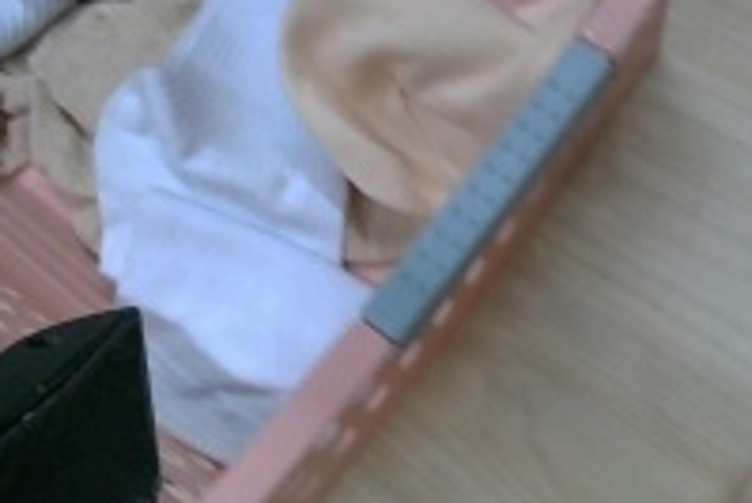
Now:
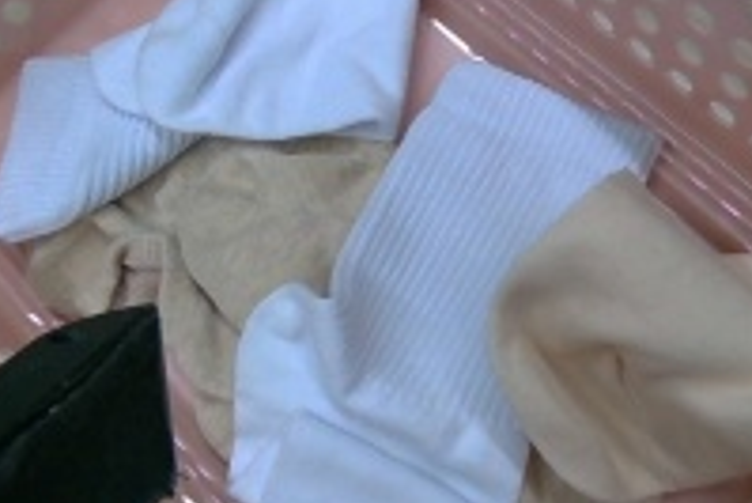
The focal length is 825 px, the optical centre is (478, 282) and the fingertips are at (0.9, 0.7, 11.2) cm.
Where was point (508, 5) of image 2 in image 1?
out of view
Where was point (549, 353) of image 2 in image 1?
[342, 93]
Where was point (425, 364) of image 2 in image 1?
[252, 135]
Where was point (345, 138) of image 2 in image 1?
out of view
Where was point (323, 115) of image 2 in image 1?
out of view
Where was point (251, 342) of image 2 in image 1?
[104, 138]
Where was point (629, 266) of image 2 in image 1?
out of view
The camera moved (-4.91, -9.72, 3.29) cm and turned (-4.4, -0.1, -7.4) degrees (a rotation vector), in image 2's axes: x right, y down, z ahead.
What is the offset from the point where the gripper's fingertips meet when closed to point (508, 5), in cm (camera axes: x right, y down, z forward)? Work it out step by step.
Same point in image 1: out of view, so can't triangulate
Depth ≈ 26.5 cm
Right of the camera = (x - centre x) · depth / focal length = (508 - 478) · 26.5 / 825 = 1.0 cm
Down from the camera = (y - centre y) · depth / focal length = (5 - 282) · 26.5 / 825 = -8.9 cm
Offset = (right, down, depth) - fingertips = (1.0, -8.9, 26.5) - (0.9, 0.7, 11.2) = (0.1, -9.6, 15.3) cm
Between the fingers? no
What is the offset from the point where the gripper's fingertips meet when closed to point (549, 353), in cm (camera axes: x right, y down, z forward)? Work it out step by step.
Same point in image 1: (342, 93)
Lens distortion: small
Without the rotation = (342, 93) rotated by (4.4, 0.1, 7.4) degrees = (371, 9)
Parallax in y = 9 - 353 = -344 px
Pixels from centre = 9 - 282 = -273 px
Depth = (focal length · move down - pixels from centre · move ahead) / parallax = (825 · (-9.72) - (-273) · 3.29) / (-344) = (-8019 - (-898.17)) / (-344) = -7120.83 / (-344) = 20.7 cm
Right of the camera = (x - centre x) · depth / focal length = (549 - 478) · 20.7 / 825 = 1.8 cm
Down from the camera = (y - centre y) · depth / focal length = (353 - 282) · 20.7 / 825 = 1.8 cm
Offset = (right, down, depth) - fingertips = (1.8, 1.8, 20.7) - (0.9, 0.7, 11.2) = (0.9, 1.1, 9.5) cm
Between the fingers? no
